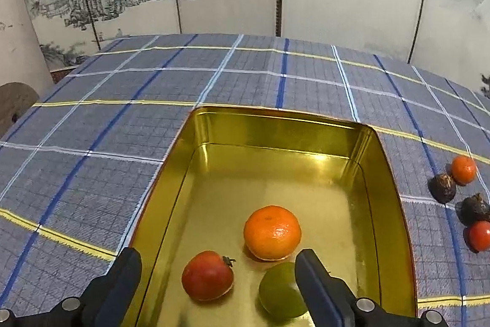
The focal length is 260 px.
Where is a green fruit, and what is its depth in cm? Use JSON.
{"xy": [280, 296], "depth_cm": 13.7}
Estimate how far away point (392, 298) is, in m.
0.135
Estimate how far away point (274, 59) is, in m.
0.418
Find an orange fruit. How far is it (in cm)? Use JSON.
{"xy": [270, 229], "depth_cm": 16.8}
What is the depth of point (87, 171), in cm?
26.2
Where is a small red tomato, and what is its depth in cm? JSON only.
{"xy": [207, 277], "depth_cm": 15.4}
